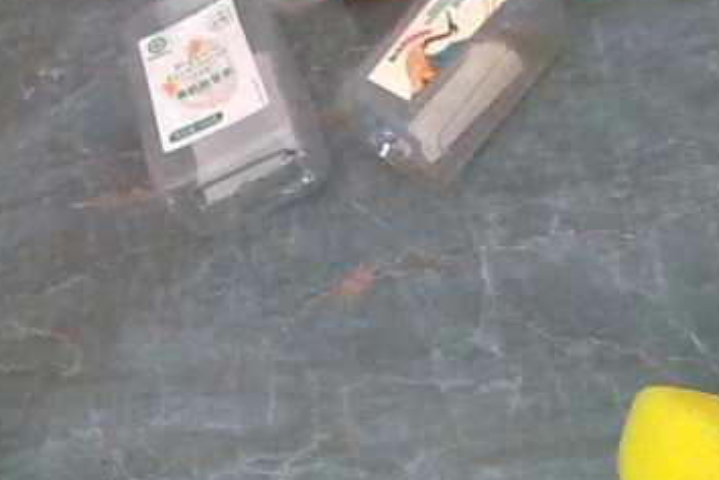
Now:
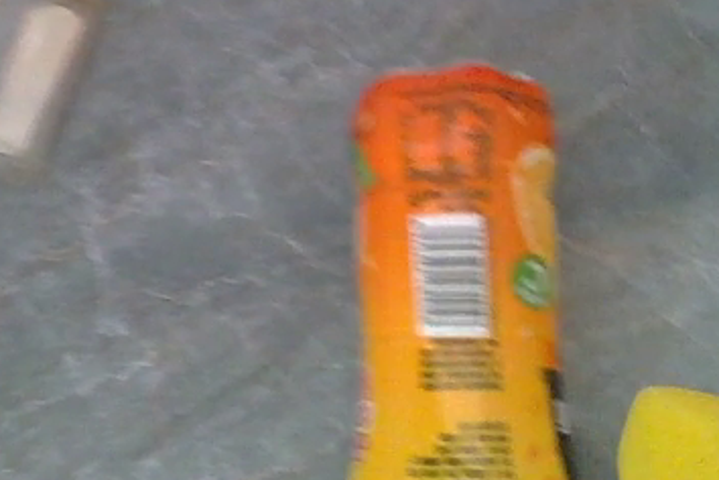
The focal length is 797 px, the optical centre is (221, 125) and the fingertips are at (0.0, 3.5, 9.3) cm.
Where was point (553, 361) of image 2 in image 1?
out of view
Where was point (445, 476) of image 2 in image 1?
out of view
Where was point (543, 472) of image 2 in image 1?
out of view
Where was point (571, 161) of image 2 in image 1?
out of view
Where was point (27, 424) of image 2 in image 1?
[381, 391]
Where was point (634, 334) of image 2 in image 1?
out of view
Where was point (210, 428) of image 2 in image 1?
[561, 467]
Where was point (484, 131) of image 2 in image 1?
out of view
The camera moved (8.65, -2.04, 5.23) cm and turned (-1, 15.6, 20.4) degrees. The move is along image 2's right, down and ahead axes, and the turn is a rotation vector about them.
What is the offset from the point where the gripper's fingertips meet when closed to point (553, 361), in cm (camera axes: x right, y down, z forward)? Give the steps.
Same point in image 1: out of view, so can't triangulate
Estimated depth ~ 21.4 cm
Right of the camera = (x - centre x) * depth / focal length = (553 - 221) * 21.4 / 797 = 8.9 cm
Down from the camera = (y - centre y) * depth / focal length = (361 - 125) * 21.4 / 797 = 6.3 cm
From the fingertips = (right, down, depth) - fingertips = (8.9, 6.3, 21.4) - (0.0, 3.5, 9.3) = (8.9, 2.8, 12.1) cm
Between the fingers? no
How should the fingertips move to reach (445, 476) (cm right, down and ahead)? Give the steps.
Same point in image 1: out of view, so can't triangulate
Estimated depth ~ 19.7 cm
Right of the camera = (x - centre x) * depth / focal length = (445 - 221) * 19.7 / 797 = 5.5 cm
Down from the camera = (y - centre y) * depth / focal length = (476 - 125) * 19.7 / 797 = 8.7 cm
From the fingertips = (right, down, depth) - fingertips = (5.5, 8.7, 19.7) - (0.0, 3.5, 9.3) = (5.5, 5.2, 10.4) cm
Between the fingers? no
